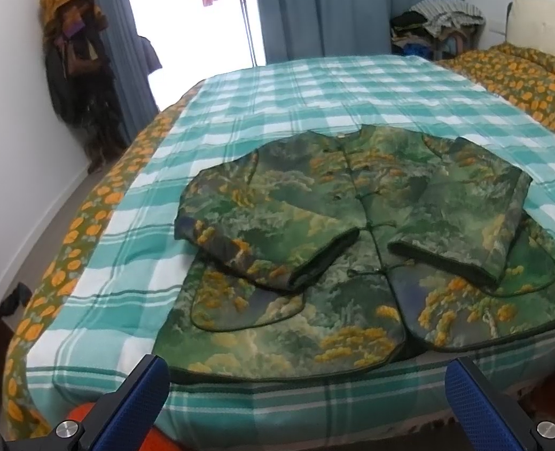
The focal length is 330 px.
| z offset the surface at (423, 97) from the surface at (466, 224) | 66.3 cm |
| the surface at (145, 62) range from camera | 241.5 cm |
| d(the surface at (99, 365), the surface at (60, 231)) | 193.7 cm |
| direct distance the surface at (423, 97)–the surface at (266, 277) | 101.4 cm |
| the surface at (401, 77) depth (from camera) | 132.5 cm |
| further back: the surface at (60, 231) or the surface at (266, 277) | the surface at (60, 231) |
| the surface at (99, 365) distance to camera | 33.2 cm |
